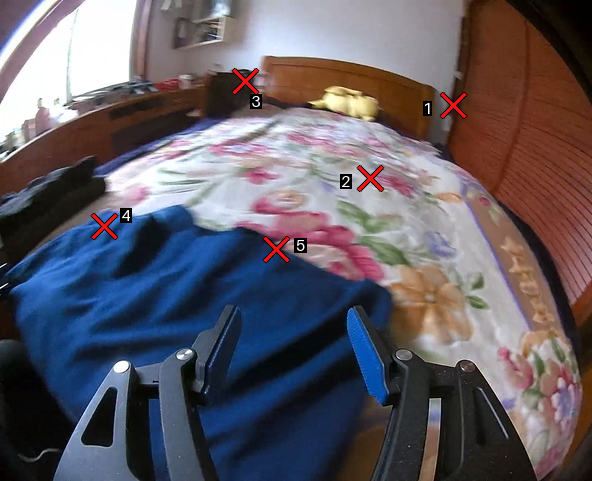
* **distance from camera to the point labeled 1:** 116.0 centimeters
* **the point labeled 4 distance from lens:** 30.6 centimeters
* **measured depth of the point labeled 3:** 133.5 centimeters
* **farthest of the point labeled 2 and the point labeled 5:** the point labeled 2
